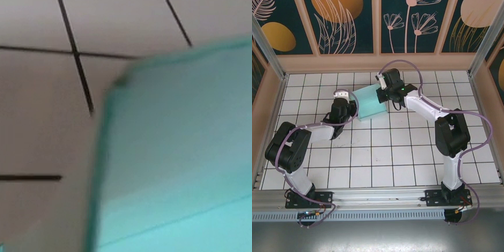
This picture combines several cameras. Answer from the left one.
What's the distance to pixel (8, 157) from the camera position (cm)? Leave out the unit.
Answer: 24.0
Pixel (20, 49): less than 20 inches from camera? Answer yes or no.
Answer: Yes.
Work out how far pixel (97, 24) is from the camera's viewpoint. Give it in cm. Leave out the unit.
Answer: 34.5
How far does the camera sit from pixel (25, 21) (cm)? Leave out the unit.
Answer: 31.7
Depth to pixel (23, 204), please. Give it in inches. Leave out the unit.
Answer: 8.9
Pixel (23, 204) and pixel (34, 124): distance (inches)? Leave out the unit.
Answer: 2.1
